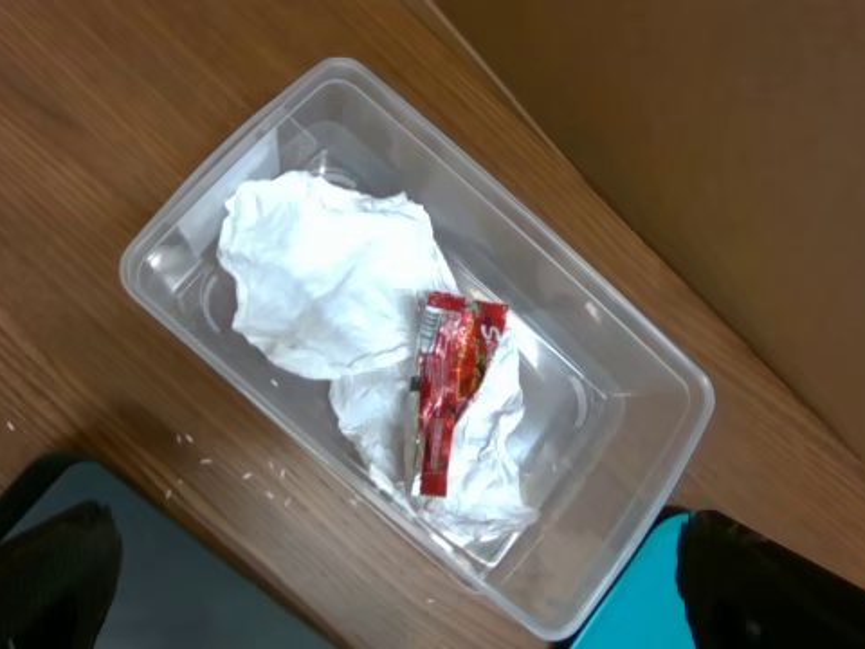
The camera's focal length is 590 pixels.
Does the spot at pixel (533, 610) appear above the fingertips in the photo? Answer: No
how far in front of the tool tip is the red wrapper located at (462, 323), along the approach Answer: ~29.1 cm
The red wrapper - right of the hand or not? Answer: Yes
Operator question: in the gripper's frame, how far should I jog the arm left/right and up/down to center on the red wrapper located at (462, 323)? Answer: 4.1 cm to the right, then 10.3 cm down
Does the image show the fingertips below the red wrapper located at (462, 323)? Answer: Yes
